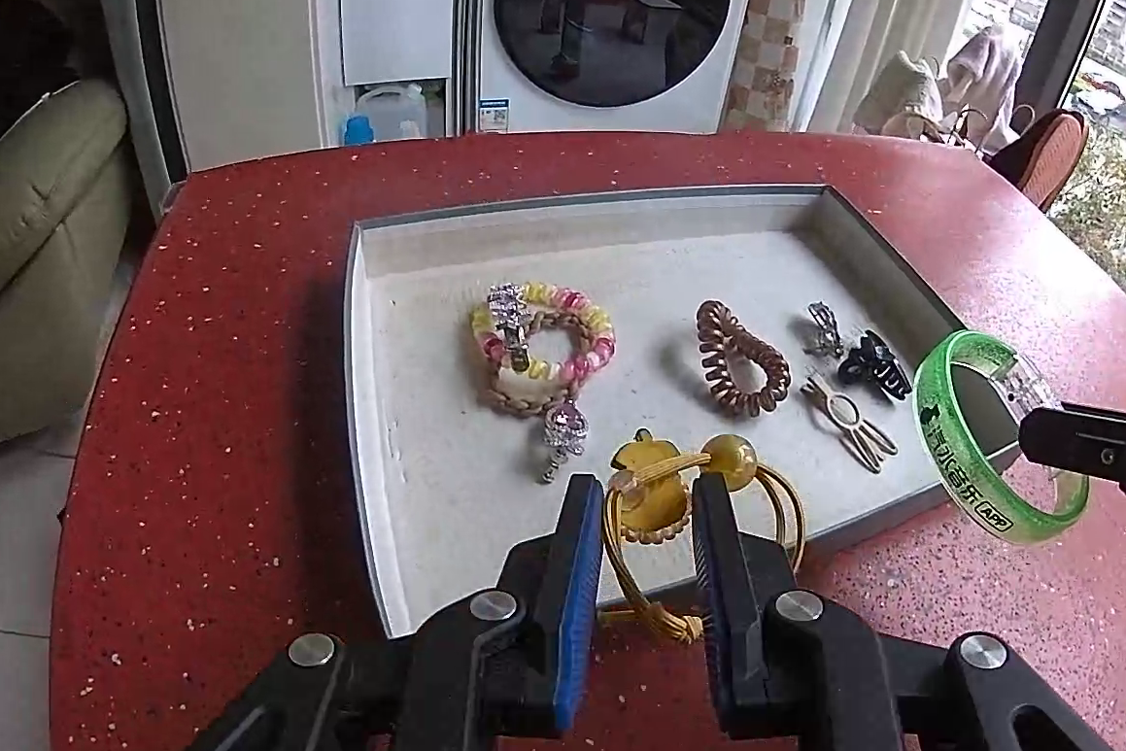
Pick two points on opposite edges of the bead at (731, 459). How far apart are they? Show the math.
Real size ≈ 1.3 cm
Edge pixels: (707, 441), (754, 476)
Apparent size = sqrt((754 - 707)^2 + (476 - 441)^2) = 59 px
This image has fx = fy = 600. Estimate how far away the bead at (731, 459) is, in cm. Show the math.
Depth = focal length * real size / apparent size = 600 * 1.3 / 59 = 13.2 cm
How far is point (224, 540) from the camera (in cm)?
18.3
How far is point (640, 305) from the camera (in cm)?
30.9
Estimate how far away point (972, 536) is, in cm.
23.8
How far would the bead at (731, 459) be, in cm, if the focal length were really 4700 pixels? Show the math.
Depth = focal length * real size / apparent size = 4700 * 1.3 / 59 = 103.6 cm
